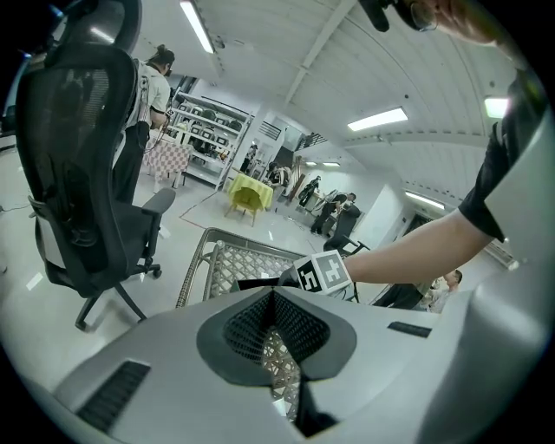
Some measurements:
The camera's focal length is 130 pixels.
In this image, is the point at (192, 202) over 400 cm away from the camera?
no
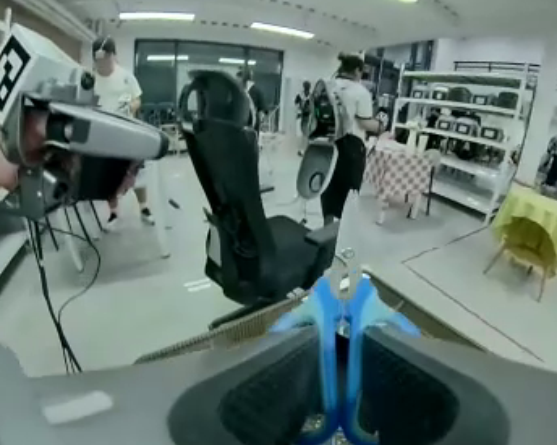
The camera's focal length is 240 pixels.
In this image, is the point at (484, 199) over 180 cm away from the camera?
yes
